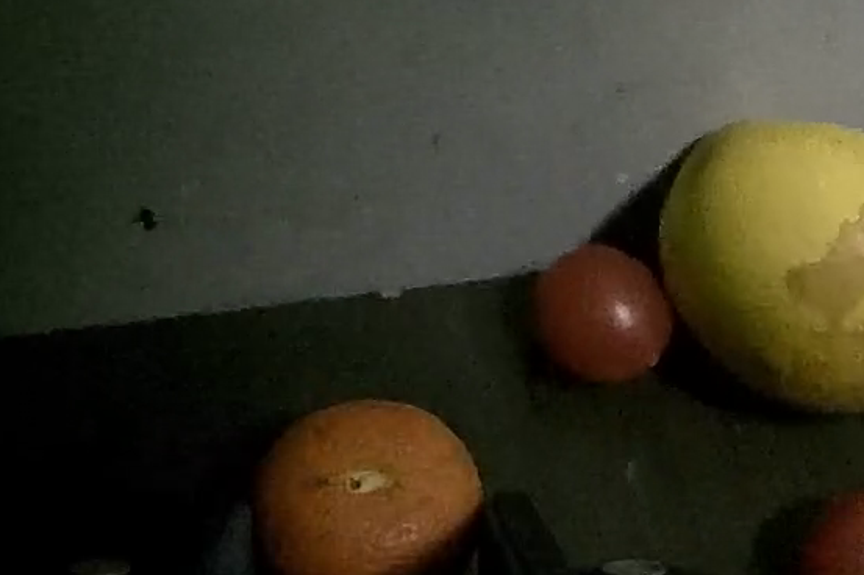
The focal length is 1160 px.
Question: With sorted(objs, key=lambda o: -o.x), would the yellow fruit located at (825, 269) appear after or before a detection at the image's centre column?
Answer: Before.

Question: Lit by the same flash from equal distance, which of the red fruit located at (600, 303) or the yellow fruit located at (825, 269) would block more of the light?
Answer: The yellow fruit.

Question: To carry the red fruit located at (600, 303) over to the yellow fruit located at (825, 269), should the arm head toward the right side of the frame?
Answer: Yes.

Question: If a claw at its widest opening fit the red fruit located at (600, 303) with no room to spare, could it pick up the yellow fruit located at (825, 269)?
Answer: No.

